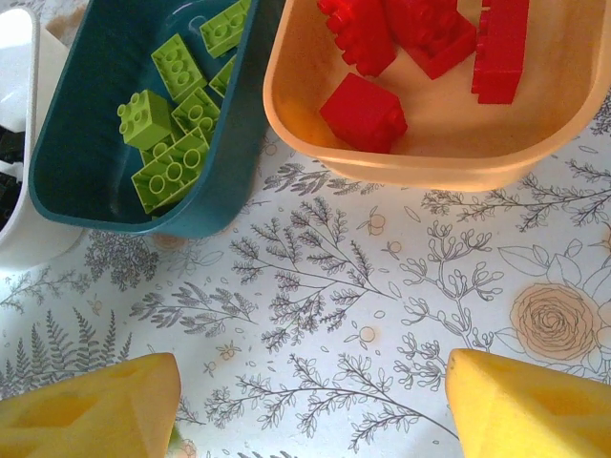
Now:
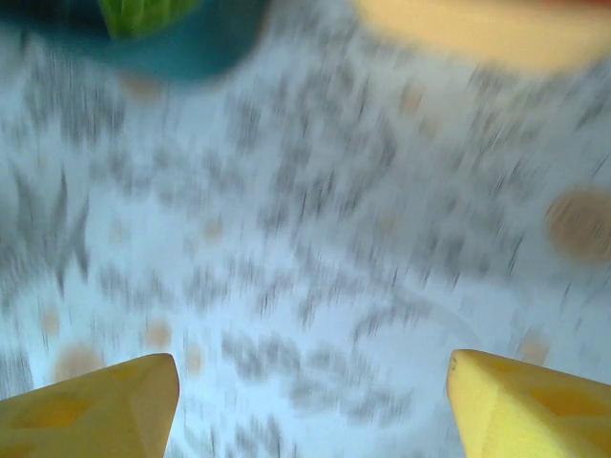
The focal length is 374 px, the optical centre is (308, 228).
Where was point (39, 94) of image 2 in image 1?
[97, 256]
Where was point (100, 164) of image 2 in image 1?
[139, 307]
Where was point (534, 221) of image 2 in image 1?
[501, 325]
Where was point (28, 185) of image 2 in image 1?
[86, 330]
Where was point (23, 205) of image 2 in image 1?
[82, 347]
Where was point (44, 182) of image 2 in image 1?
[98, 326]
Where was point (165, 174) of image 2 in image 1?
[188, 311]
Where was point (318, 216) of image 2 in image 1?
[310, 337]
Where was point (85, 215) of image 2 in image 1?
[128, 351]
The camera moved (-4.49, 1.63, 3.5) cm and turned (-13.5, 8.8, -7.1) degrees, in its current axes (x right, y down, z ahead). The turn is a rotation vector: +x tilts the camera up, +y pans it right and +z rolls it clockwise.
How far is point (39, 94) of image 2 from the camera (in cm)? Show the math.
In image 1: (97, 256)
Lens distortion: small
With the camera's turn undone = (97, 256) rotated by (13.5, -8.8, 7.1) degrees = (12, 132)
Shift in y = 132 - 94 = 38 px
Pixels from centre = 132 - 228 = -96 px
Depth = (focal length × move down - pixels from centre × move ahead) / shift = (374 × 1.63 - (-96) × 3.5) / 38 = (609.62 - (-336)) / 38 = 945.62 / 38 = 24.9 cm
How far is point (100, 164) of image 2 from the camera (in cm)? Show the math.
In image 1: (139, 307)
Lens distortion: small
With the camera's turn undone = (139, 307) rotated by (13.5, -8.8, 7.1) degrees = (64, 194)
Shift in x = 64 - 100 = -36 px
Pixels from centre = 64 - 308 = -244 px
Depth = (focal length × move right - pixels from centre × move ahead) / shift = (374 × (-4.49) - (-244) × 3.5) / (-36) = (-1679.26 - (-854)) / (-36) = -825.26 / (-36) = 22.9 cm
